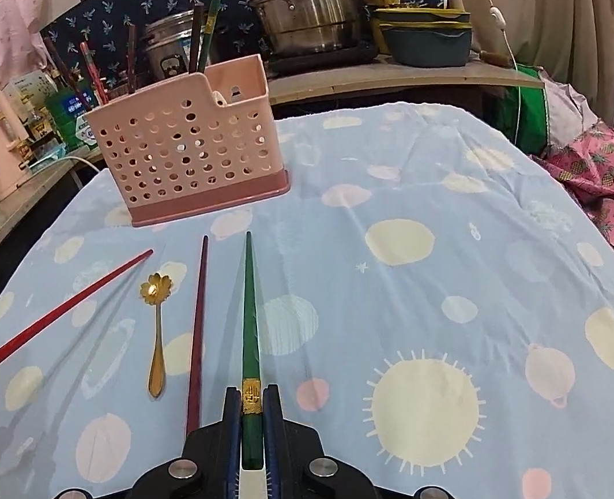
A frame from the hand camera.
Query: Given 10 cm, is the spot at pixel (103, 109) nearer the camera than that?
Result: No.
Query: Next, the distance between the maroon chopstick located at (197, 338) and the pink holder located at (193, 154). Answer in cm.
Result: Approximately 19.3 cm.
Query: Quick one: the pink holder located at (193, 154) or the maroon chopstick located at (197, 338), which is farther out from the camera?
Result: The pink holder.
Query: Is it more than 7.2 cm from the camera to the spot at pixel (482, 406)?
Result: Yes.
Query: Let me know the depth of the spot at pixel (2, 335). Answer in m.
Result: That's 0.272 m.
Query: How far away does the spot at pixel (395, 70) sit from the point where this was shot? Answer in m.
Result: I'd estimate 0.720 m.
